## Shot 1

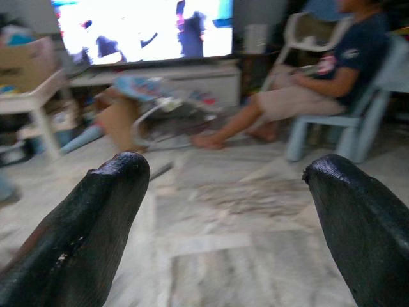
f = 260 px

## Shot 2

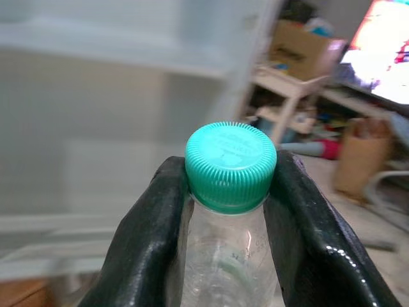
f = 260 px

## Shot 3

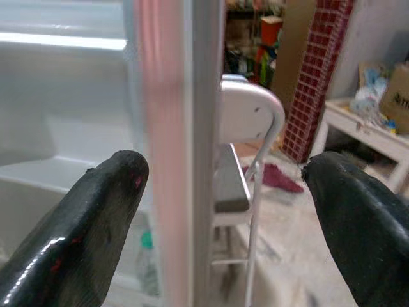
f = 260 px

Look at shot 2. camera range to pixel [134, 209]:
6.7 centimeters.
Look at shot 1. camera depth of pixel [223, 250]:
98.0 centimeters.
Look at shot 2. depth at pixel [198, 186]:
8.1 centimeters.
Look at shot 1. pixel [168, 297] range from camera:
85.1 centimeters.
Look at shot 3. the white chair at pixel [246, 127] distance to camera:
59.1 centimeters.
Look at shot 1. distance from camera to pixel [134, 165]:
9.4 centimeters.
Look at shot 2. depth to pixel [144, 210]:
6.4 centimeters.
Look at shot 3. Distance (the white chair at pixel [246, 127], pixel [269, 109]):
6.8 centimeters.
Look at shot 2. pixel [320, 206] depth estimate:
6.5 centimeters.
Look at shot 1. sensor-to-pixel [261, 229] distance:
105.1 centimeters.
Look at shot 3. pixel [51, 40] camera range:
26.2 centimeters.
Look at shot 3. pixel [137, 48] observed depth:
22.8 centimeters.
